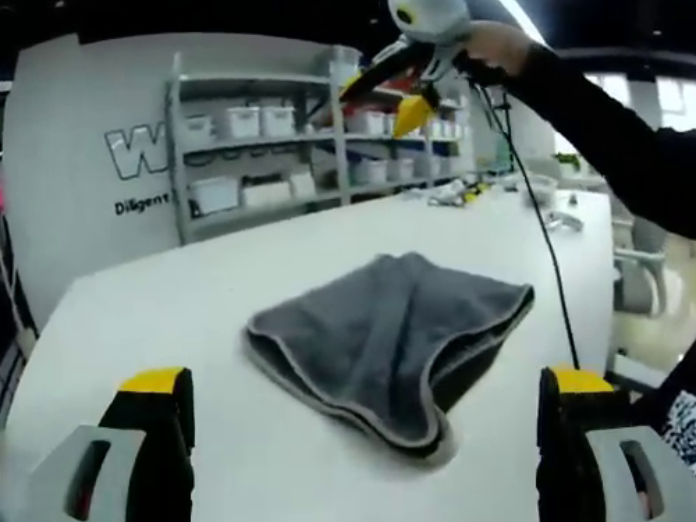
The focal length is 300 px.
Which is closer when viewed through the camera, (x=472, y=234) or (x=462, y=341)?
(x=462, y=341)

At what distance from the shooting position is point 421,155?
157.73 inches

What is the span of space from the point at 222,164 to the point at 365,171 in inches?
62.52

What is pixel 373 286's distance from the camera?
0.48m

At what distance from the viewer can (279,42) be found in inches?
103.65

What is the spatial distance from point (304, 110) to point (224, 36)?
1283 millimetres

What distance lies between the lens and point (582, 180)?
8.075 ft

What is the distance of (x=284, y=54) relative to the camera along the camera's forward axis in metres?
2.73

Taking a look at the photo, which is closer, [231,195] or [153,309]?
[153,309]

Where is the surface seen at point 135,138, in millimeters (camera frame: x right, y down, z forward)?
(-1914, -1042, 1963)

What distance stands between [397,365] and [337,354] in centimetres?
7.5

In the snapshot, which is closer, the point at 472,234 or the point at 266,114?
the point at 472,234

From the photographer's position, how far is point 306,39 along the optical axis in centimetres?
280.0

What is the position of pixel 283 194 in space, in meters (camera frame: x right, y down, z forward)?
(-0.617, -0.625, 2.707)

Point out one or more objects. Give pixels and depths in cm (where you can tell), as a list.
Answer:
- black cable [556, 265]
- folded grey towel [393, 341]: 29.4 cm
- white table [191, 313]: 46.6 cm

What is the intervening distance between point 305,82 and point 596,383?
113.61 inches

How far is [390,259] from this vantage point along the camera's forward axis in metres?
0.57

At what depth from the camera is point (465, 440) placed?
196mm
